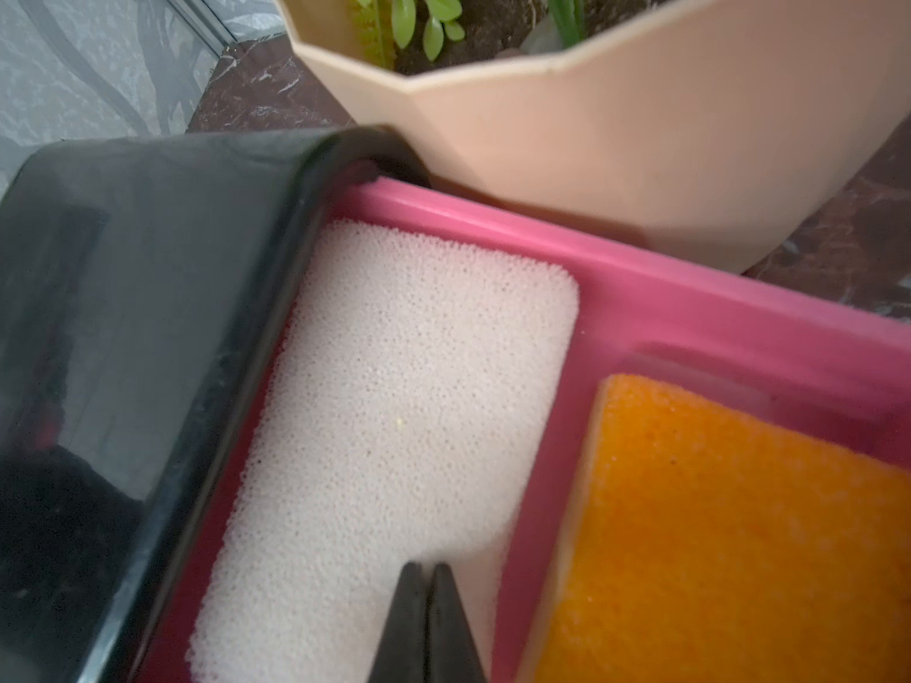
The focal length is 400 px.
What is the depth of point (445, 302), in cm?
10.5
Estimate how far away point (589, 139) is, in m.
0.084
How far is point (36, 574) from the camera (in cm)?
8.7
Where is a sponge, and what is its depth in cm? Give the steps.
Location: (421, 360)
Endpoints: (252, 445), (516, 513)
Size in the image = sqrt((516 - 252)^2 + (513 - 445)^2) = 273 px
True size ≈ 6.7 cm
Distance = focal length * true size / size in the image = 400 * 6.7 / 273 = 9.8 cm
